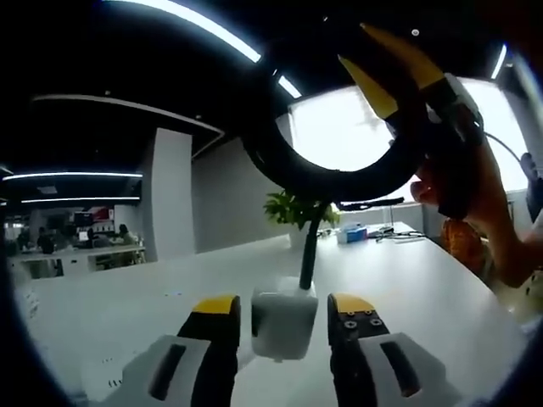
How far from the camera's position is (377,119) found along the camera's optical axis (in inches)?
69.39

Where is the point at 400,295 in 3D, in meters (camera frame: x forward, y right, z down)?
(0.218, 0.194, 0.131)

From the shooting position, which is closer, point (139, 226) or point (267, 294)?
point (267, 294)

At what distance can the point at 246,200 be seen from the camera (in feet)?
8.721

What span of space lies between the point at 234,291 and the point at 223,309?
0.298m

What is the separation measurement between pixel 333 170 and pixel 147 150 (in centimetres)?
332.4

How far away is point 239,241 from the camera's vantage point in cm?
273.9

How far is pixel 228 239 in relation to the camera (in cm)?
283.6

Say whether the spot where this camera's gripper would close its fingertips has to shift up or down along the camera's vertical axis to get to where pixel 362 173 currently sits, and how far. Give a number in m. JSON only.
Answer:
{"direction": "up", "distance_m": 0.070}

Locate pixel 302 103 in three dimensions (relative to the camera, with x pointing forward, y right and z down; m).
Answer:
(2.232, 0.331, -1.603)

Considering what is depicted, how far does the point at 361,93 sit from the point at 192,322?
8.710 ft

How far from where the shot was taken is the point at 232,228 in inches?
109.87

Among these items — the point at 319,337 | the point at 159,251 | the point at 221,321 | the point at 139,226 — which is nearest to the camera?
the point at 221,321

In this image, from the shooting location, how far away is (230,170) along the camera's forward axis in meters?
2.809

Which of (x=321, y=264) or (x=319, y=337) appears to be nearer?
(x=319, y=337)

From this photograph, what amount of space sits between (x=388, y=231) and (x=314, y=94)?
2213 millimetres

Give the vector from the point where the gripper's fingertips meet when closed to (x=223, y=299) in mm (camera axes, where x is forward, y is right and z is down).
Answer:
(-29, -31, 1)

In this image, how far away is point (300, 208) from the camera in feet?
2.583

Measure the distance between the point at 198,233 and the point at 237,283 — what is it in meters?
3.122

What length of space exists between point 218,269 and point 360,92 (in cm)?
254.2

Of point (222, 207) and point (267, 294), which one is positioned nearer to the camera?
point (267, 294)

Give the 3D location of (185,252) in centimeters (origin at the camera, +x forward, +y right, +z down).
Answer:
(251.5, -148.6, 60.7)

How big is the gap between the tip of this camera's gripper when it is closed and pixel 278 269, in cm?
40.1

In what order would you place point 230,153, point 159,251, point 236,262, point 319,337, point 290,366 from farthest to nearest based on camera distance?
point 230,153, point 159,251, point 236,262, point 319,337, point 290,366

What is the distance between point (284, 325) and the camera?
0.287ft

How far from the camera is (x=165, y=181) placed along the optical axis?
7.529 ft

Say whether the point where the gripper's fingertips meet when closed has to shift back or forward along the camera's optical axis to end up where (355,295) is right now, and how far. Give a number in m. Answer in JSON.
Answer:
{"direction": "forward", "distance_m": 0.141}
